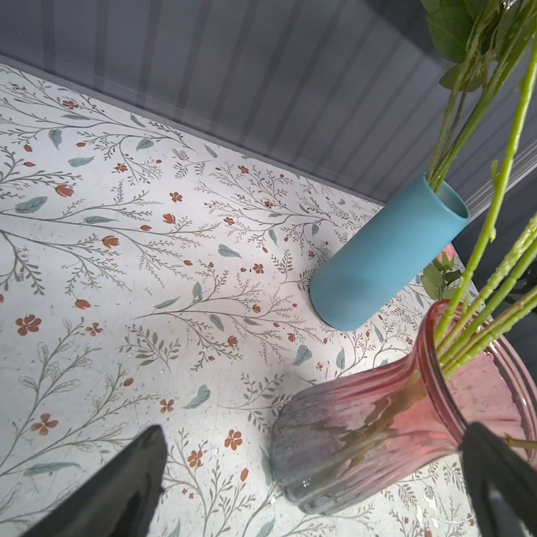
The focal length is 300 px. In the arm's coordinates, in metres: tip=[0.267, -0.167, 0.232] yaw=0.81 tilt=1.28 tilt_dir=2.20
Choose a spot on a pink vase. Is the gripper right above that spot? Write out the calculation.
Pink vase: at (363, 428)
Going straight down, the gripper lands at: (167, 518)
Gap right in the image: about 0.097 m
Gap up in the image: about 0.043 m
Image right, in the arm's axes = (cos(yaw), sin(yaw)) = (cos(0.81), sin(0.81)) = (0.689, 0.724)
Image up, in the arm's axes = (-sin(yaw), cos(yaw)) = (-0.724, 0.689)
Move = gap right * image right + gap up * image up = 0.097 * (0.689, 0.724) + 0.043 * (-0.724, 0.689) = (0.036, 0.100) m
Target = tip + move = (0.267, -0.167) + (0.036, 0.100) = (0.303, -0.067) m
Distance to move = sqrt(0.036^2 + 0.100^2) = 0.106 m
Lined up (within 0.02 m)? 0.106 >= 0.02, so no
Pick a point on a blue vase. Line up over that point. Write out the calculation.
Blue vase: at (422, 219)
Going straight down, the gripper lands at: (167, 518)
Gap right in the image: about 0.141 m
Gap up in the image: about 0.217 m
Image right, in the arm's axes = (cos(yaw), sin(yaw)) = (cos(0.81), sin(0.81)) = (0.689, 0.724)
Image up, in the arm's axes = (-sin(yaw), cos(yaw)) = (-0.724, 0.689)
Move = gap right * image right + gap up * image up = 0.141 * (0.689, 0.724) + 0.217 * (-0.724, 0.689) = (-0.060, 0.252) m
Target = tip + move = (0.267, -0.167) + (-0.060, 0.252) = (0.207, 0.085) m
Distance to move = sqrt((-0.060)^2 + 0.252^2) = 0.259 m
Lined up before moving (within 0.02 m)? 0.259 >= 0.02, so no
